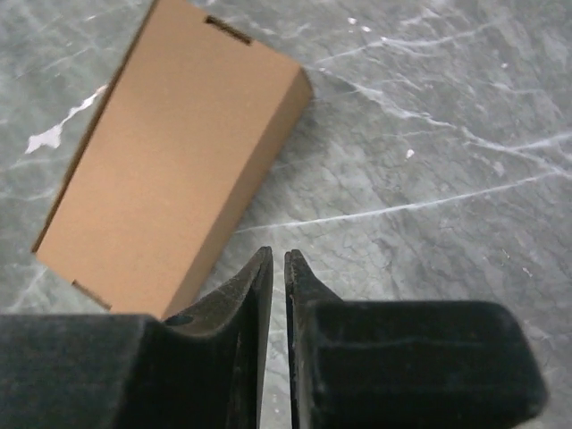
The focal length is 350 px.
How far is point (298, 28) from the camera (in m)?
0.23
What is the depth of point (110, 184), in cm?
20.6
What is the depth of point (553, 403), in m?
0.22
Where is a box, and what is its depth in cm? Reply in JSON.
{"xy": [201, 106], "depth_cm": 19.2}
